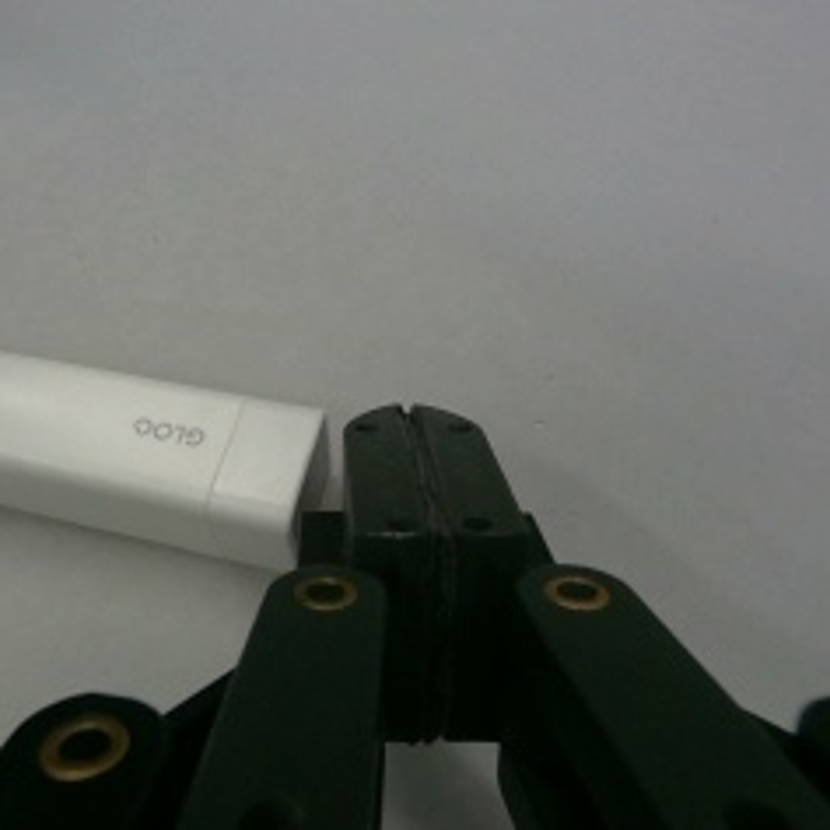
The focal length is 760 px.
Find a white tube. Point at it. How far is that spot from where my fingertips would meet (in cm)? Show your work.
Where the fingertips would meet: at (402, 464), depth ~ 11.2 cm
White tube: at (29, 439), depth ~ 10.9 cm
Ahead = object depth - fingertip depth = 10.9 - 11.2 = -0.3 cm
Right of the fingertips ~ -5.3 cm
Down from the fingertips ~ -0.4 cm
Distance = sqrt(ahead**2 + right**2 + down**2) = sqrt((-0.3)**2 + (-5.3)**2 + (-0.4)**2) = 5.3 cm
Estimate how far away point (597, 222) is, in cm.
15.0
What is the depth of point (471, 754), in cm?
9.6
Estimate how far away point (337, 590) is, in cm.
6.9
